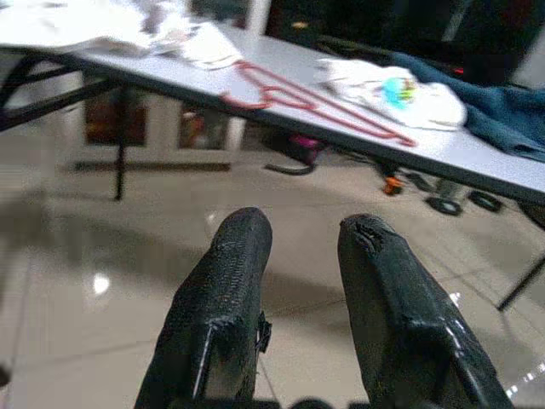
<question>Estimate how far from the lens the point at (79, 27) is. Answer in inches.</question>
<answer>19 inches</answer>
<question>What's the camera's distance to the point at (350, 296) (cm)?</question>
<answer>9 centimetres</answer>
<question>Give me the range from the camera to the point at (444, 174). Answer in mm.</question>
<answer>461 millimetres</answer>
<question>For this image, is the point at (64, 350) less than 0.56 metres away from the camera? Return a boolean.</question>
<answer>False</answer>
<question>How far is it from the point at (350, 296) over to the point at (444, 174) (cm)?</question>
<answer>43 centimetres</answer>
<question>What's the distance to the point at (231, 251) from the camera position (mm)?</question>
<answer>73 millimetres</answer>
